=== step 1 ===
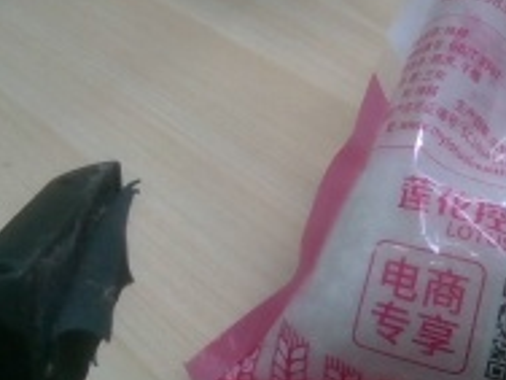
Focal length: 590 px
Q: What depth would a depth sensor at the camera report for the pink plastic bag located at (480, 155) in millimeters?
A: ~142 millimetres
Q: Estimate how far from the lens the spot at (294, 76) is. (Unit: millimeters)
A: ~231 millimetres
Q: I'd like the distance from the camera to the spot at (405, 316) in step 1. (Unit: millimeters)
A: ~129 millimetres
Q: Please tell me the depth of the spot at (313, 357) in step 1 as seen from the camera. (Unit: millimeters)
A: ~137 millimetres
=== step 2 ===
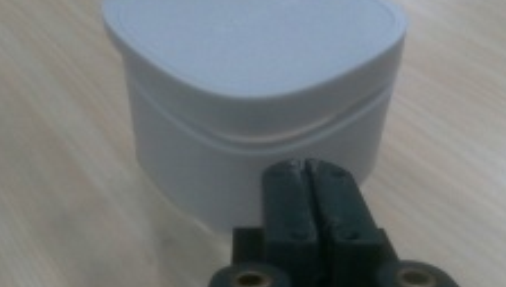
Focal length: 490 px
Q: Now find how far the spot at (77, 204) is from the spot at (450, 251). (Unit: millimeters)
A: ~181 millimetres
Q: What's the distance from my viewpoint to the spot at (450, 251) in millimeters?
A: ~228 millimetres
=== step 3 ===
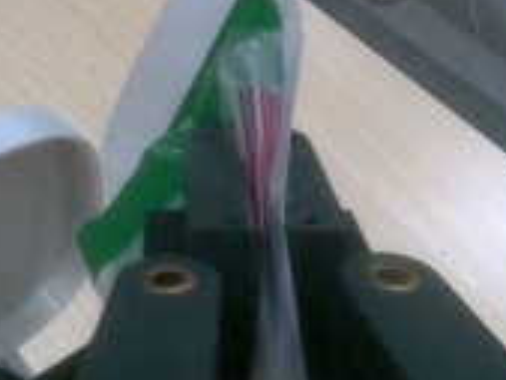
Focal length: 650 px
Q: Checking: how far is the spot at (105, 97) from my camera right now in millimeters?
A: ~395 millimetres
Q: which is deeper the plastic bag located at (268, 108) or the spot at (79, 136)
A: The spot at (79, 136)
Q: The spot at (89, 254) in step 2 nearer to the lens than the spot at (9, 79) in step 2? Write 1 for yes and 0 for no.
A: 1
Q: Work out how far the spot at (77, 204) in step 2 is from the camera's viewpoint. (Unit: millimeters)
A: ~241 millimetres
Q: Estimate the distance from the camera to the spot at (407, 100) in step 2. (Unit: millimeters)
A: ~316 millimetres
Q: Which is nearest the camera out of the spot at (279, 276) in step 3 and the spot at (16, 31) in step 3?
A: The spot at (279, 276) in step 3
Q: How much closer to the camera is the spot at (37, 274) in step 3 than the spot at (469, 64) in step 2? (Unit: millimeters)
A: 190 millimetres
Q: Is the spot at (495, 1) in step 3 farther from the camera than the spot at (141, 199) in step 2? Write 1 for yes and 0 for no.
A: 1
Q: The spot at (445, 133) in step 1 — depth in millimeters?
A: ~142 millimetres
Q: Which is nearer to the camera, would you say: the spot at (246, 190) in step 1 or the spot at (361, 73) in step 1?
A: The spot at (246, 190) in step 1
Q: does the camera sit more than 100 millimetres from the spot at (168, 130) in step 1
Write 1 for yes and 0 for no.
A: 1
